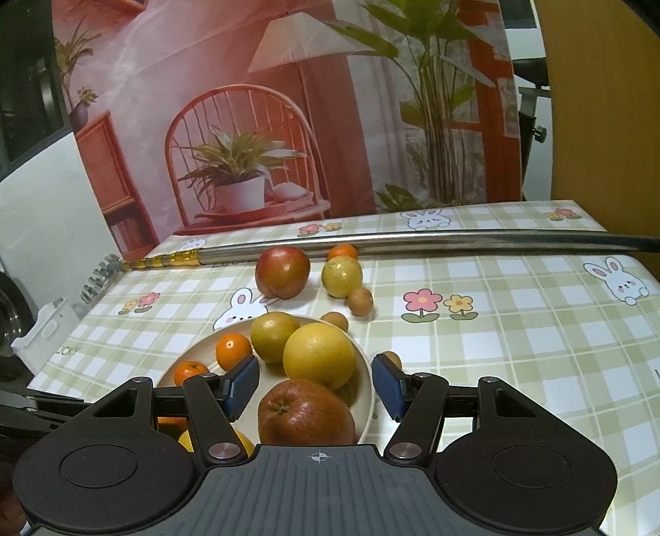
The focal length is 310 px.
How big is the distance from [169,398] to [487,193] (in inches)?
30.38

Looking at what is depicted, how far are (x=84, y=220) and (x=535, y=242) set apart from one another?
155.1 cm

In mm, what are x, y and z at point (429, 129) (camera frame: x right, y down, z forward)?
(251, -359, 597)

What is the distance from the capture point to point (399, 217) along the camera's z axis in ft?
1.655

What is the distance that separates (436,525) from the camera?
0.120 feet

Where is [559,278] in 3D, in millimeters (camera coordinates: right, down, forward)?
(282, -13, 279)

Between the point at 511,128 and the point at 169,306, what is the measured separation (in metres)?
0.795

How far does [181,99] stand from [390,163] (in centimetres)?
54.4

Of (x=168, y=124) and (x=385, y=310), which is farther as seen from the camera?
(x=168, y=124)

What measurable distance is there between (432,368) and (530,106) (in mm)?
925

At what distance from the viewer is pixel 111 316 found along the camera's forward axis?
0.439 meters

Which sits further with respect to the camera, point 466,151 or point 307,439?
point 466,151

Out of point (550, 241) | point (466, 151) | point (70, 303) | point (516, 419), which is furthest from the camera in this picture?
point (70, 303)

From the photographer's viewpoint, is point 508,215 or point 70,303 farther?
point 70,303

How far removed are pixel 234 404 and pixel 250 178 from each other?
72.2 centimetres

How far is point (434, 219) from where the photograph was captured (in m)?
0.469

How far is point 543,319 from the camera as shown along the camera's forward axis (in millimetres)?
243

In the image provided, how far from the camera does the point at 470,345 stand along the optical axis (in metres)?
0.249

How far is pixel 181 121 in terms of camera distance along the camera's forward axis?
645 mm

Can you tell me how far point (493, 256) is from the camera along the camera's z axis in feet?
1.136

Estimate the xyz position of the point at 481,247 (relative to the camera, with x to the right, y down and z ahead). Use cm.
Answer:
(20.8, -5.3, 35.1)

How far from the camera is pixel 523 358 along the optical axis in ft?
0.715

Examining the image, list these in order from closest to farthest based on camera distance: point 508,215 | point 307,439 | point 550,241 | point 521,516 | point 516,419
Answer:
1. point 521,516
2. point 516,419
3. point 307,439
4. point 550,241
5. point 508,215
